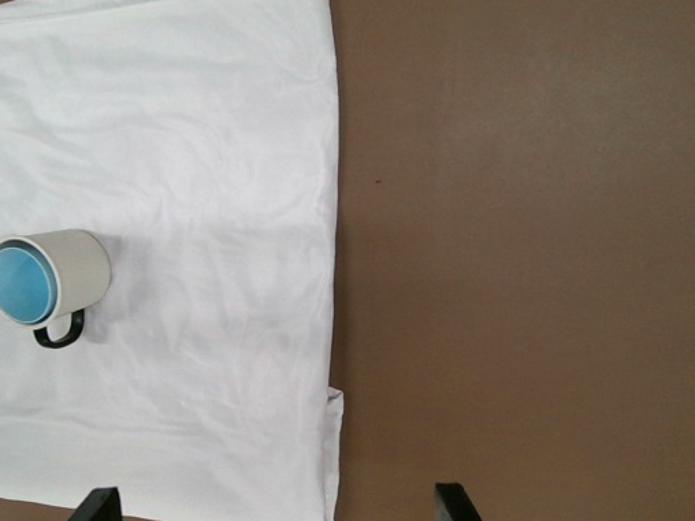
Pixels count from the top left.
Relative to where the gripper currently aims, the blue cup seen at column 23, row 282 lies 10.4 in to the left and 1.5 in up.
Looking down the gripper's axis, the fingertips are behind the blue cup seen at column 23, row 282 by 13.9 in.
